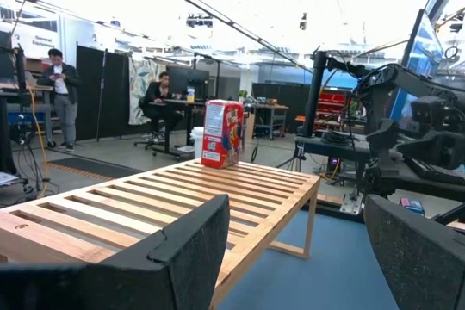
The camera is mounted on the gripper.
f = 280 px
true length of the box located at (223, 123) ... 121mm
